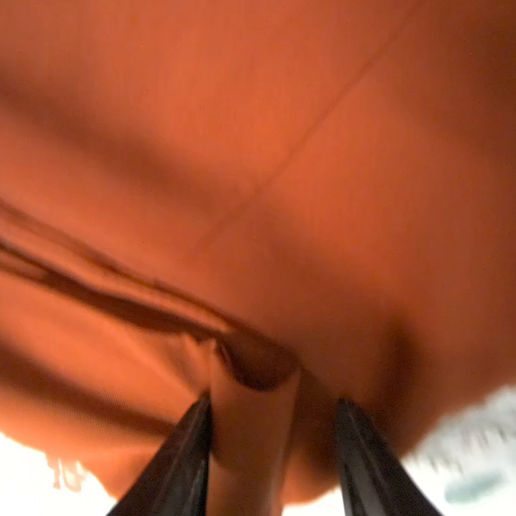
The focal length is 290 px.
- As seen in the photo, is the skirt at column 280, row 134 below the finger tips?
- No.
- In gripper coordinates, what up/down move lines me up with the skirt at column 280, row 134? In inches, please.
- Up: 3.1 in.
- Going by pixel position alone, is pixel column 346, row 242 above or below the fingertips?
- Above.
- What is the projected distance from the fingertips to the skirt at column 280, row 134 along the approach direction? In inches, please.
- 0.8 in.
